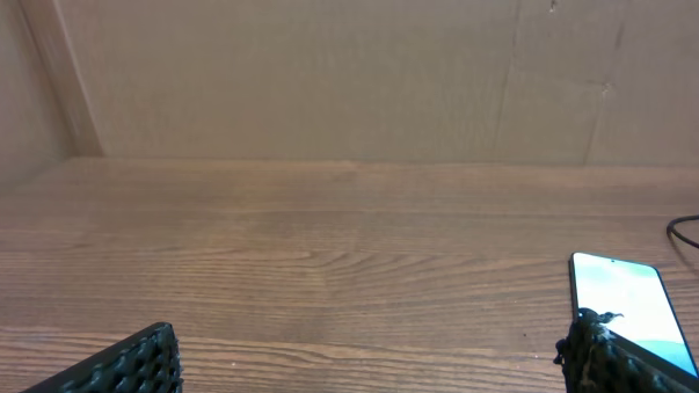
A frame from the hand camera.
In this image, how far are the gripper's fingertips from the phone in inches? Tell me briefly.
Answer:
13.5 in in a straight line.
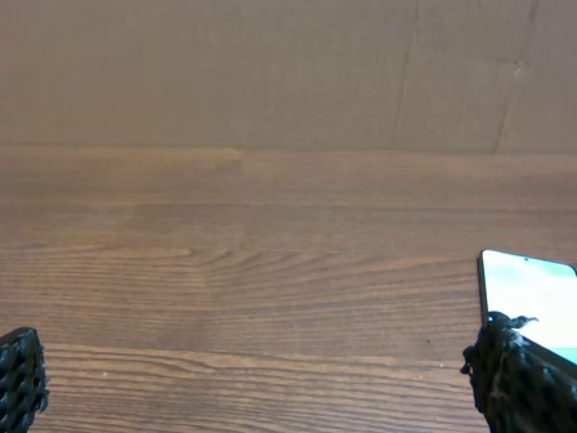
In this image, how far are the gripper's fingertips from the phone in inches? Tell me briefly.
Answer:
13.5 in in a straight line.
